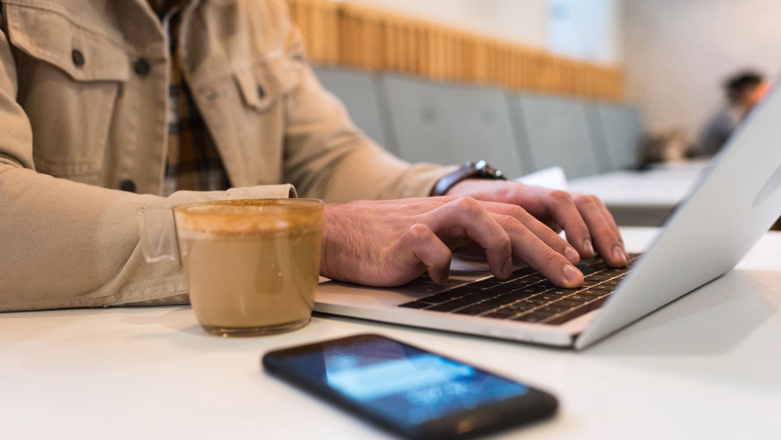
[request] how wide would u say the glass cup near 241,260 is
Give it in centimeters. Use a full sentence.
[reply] The glass cup near 241,260 is approximately 9.6 cm in width.
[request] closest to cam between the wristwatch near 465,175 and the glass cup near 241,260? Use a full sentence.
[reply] Of the wristwatch near 465,175 and the glass cup near 241,260, the lower depth value goes to the glass cup.
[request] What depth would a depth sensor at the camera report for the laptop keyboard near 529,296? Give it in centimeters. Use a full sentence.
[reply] The laptop keyboard near 529,296 sits 54.7 cm from the camera.
